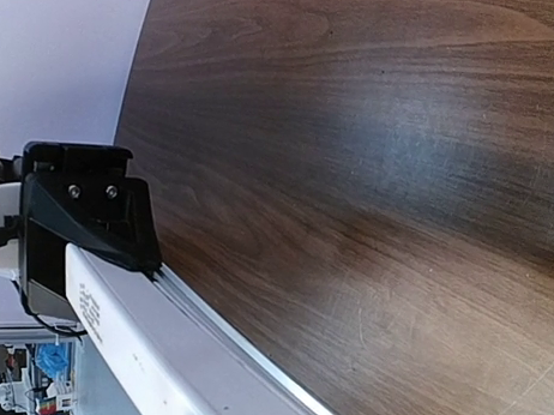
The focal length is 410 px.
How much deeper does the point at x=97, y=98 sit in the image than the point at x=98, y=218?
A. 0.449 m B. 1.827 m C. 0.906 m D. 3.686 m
A
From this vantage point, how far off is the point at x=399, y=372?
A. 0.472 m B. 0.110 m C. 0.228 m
C
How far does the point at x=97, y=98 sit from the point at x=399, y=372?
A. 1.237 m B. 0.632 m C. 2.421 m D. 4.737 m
B
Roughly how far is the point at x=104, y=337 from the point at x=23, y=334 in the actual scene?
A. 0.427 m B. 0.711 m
B
